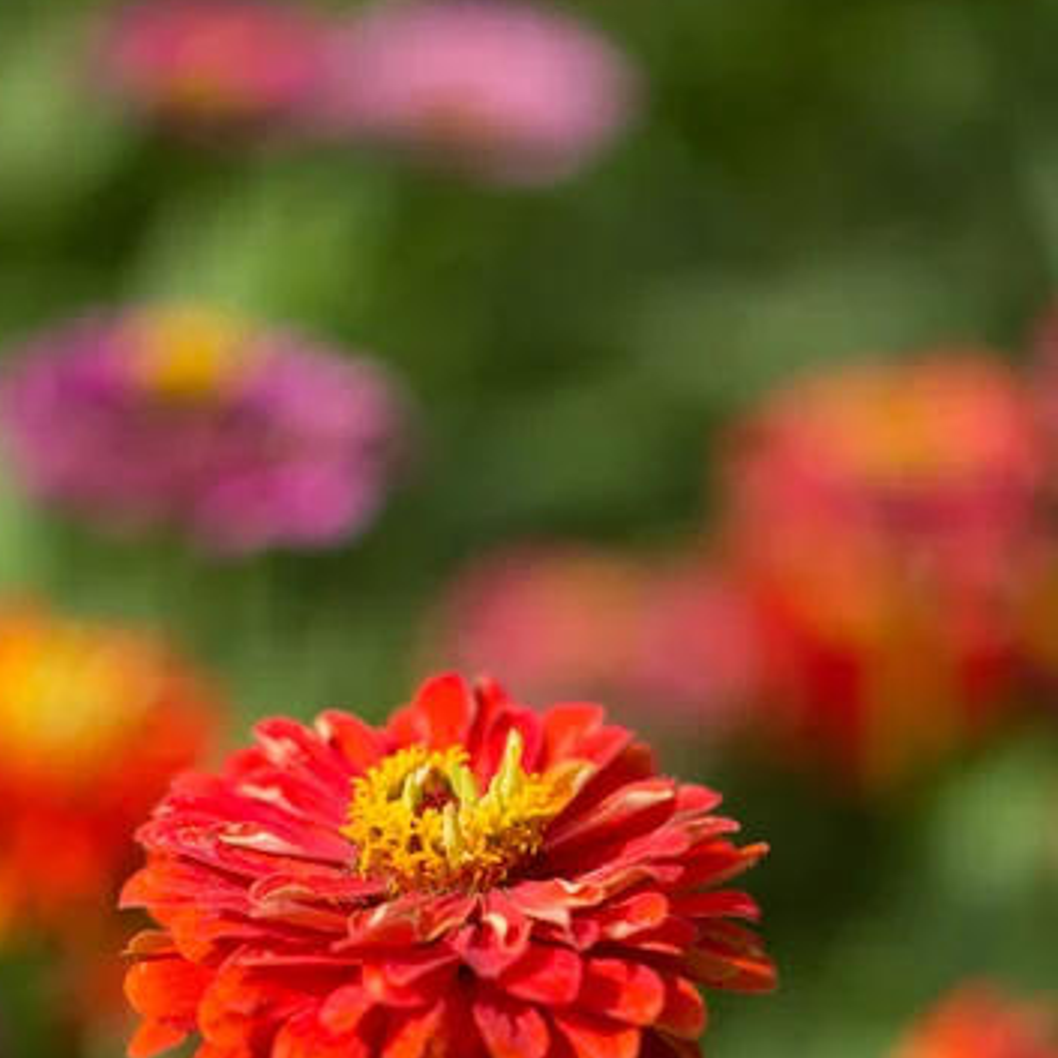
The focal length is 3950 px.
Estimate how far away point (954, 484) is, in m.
0.757
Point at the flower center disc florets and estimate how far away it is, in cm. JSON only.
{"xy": [451, 819], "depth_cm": 41.6}
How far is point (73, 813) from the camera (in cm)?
63.2
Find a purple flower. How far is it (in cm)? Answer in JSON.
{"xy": [199, 430], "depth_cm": 65.1}
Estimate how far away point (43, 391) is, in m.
0.656
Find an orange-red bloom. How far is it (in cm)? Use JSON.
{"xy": [448, 930], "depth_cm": 40.1}
